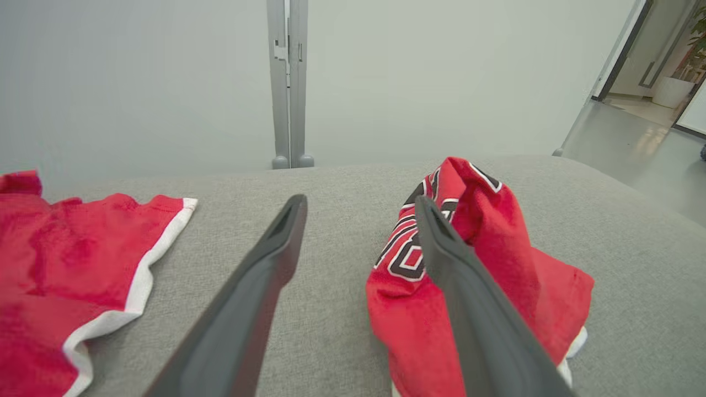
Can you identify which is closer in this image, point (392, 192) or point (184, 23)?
point (392, 192)

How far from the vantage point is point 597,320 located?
224mm

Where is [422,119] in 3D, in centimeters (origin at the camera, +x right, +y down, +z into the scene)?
(19.6, -19.7, 75.4)

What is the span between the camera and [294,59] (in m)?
0.577

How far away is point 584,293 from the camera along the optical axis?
0.223m

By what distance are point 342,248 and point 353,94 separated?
493mm

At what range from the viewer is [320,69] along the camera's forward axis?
0.604 m

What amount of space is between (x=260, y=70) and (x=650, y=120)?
4.415 meters

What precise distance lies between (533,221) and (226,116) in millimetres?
610

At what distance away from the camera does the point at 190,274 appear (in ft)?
0.715

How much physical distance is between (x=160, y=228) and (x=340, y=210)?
0.577 feet

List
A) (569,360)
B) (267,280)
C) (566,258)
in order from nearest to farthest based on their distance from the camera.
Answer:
(267,280)
(569,360)
(566,258)

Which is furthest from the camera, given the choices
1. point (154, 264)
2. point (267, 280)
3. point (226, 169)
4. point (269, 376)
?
point (226, 169)

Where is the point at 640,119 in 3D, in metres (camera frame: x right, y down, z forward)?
(3.331, -0.813, 2.943)

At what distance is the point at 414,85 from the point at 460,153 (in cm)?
29.6

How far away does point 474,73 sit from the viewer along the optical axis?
72.3 cm

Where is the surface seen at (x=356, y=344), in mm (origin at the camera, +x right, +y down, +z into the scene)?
(3, 109, 187)

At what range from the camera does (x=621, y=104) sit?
340.1 cm

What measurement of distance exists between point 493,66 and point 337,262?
29.46 inches

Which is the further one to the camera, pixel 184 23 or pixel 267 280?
pixel 184 23

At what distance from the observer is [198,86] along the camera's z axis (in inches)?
21.65

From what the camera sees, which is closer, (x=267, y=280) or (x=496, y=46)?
(x=267, y=280)

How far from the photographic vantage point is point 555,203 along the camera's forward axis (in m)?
0.382
